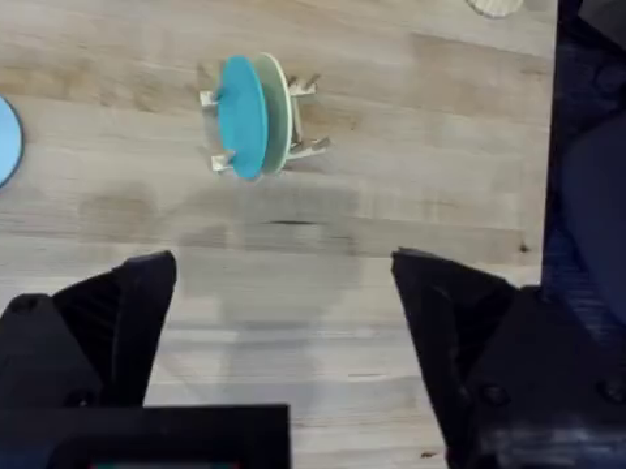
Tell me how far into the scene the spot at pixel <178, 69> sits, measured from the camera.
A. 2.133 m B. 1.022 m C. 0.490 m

C. 0.490 m

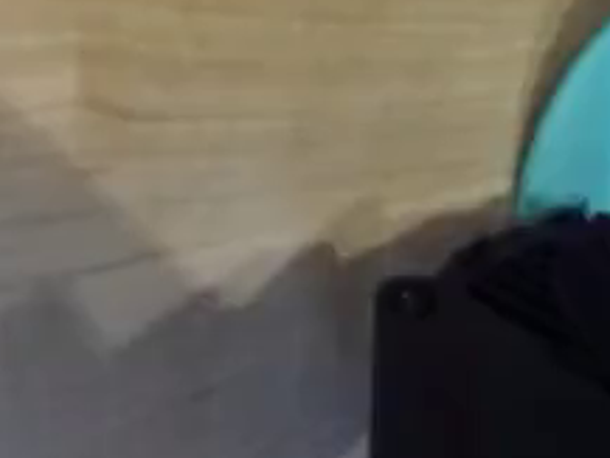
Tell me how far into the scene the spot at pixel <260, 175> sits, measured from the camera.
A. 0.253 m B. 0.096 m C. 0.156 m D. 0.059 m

C. 0.156 m

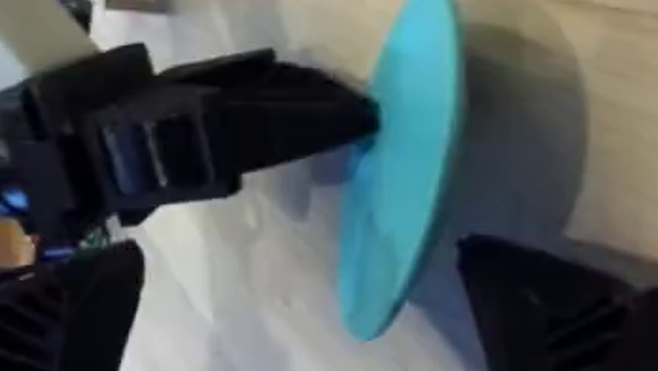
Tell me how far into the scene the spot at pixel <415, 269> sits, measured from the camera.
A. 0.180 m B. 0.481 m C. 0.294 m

A. 0.180 m

